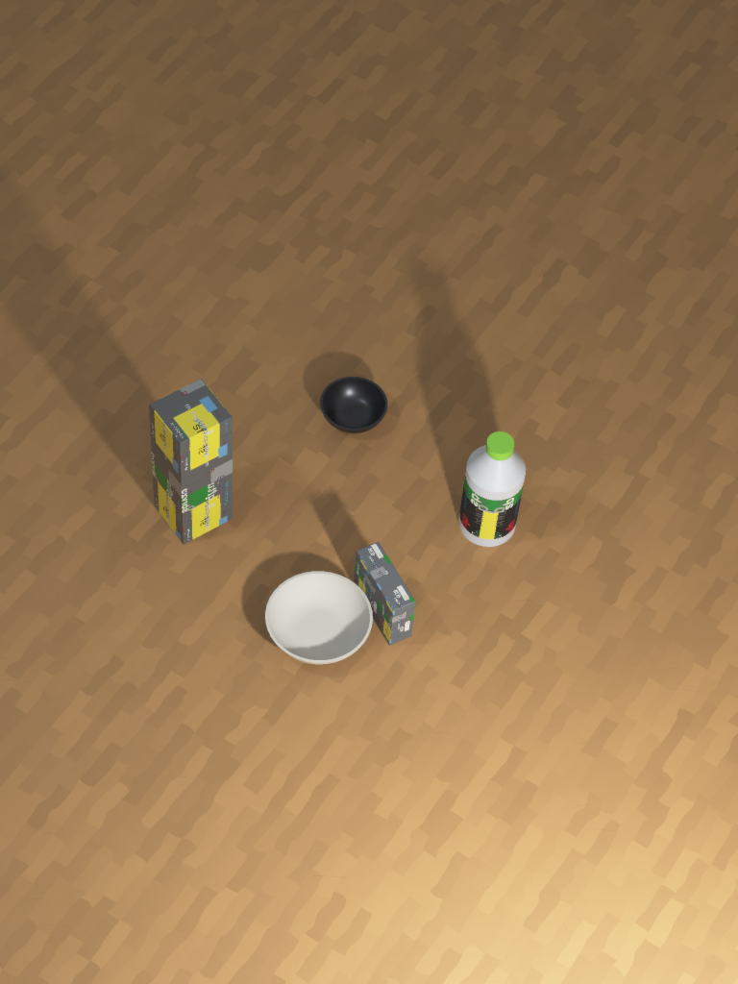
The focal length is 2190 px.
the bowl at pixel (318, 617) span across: 0.12 m.
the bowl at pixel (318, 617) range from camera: 2.42 m.
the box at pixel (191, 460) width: 0.09 m.
